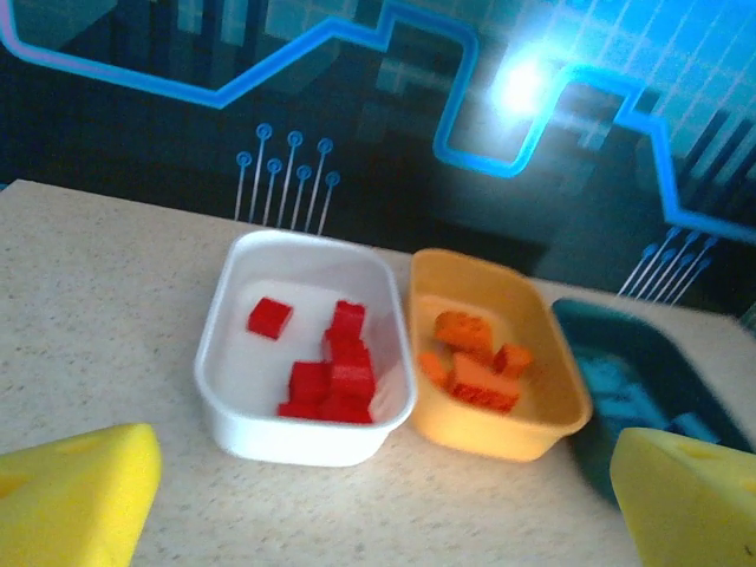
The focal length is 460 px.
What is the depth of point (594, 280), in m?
0.727
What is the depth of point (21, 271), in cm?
42.7
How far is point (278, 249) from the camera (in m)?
0.486
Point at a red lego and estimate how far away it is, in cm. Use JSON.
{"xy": [268, 318], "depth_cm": 43.9}
